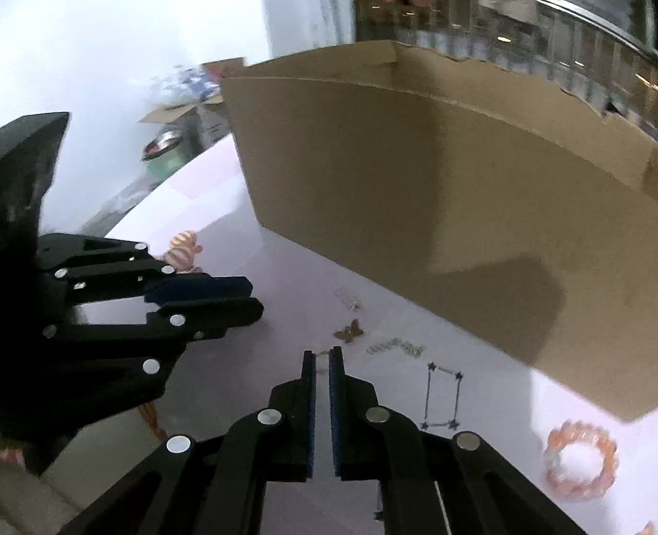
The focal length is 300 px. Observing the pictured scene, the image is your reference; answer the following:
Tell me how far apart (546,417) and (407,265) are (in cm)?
11.7

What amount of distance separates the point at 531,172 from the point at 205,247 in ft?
0.690

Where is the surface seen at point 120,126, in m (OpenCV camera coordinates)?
(-1.007, -0.721, 1.054)

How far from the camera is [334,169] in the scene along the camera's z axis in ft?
0.430

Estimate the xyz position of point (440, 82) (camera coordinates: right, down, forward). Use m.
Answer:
(0.115, -0.192, 0.244)

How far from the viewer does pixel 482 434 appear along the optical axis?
0.371 ft

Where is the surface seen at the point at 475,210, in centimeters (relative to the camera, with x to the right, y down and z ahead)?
(5.4, -2.2, 9.8)

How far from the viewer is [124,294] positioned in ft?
0.436

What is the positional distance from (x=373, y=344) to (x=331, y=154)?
0.098 m

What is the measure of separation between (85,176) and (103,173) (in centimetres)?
10.3

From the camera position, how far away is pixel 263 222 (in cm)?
21.5

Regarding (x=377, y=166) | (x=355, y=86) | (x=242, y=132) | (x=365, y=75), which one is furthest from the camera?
(x=365, y=75)

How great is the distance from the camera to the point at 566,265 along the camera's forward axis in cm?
8.3

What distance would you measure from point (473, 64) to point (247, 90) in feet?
0.741

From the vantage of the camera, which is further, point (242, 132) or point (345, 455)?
point (242, 132)

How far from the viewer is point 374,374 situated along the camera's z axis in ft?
0.461

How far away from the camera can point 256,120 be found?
0.460 ft

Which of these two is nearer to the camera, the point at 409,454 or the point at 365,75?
the point at 409,454

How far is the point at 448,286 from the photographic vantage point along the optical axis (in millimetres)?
136

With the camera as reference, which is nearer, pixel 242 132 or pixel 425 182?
pixel 425 182

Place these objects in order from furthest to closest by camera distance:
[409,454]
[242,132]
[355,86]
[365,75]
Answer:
[365,75]
[242,132]
[355,86]
[409,454]

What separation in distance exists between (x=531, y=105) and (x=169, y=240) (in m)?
0.351

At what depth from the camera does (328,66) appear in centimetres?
19.0
